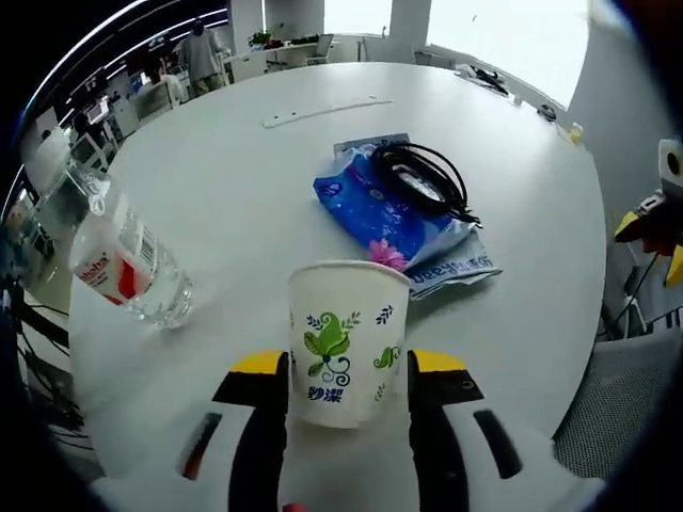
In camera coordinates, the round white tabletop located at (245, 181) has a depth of 24.4 centimeters.
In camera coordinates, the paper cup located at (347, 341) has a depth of 9.5 centimeters.
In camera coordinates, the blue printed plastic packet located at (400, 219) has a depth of 18.8 centimeters.
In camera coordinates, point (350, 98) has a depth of 41.6 centimeters.
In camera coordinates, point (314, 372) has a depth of 9.3 centimeters.
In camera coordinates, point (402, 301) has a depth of 11.6 centimeters.
